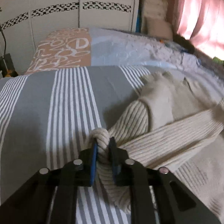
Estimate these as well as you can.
As for the grey-and-white striped duvet seen at <58, 108> and the point at <90, 63>, the farther away is the point at <90, 63>.
Measured from the camera, the point at <62, 60> is 0.735 m away.
Compared with the cream ribbed sweater seen at <165, 137>, the point at <40, 74> is farther from the lens by 0.113 m.
The point at <119, 41> has a depth from the camera of 0.901 m.
In the real scene, the point at <53, 155> and the grey-and-white striped duvet seen at <58, 108> are separated by 0.087 m, point to point.
Depth-wise, of the point at <53, 155> and the point at <115, 154>, the nearer is the point at <115, 154>.
Taking depth into account, the cream ribbed sweater seen at <165, 137> and the point at <90, 63> are 0.688 m apart.
Measured from the camera, the point at <148, 148> is 0.122 m away.
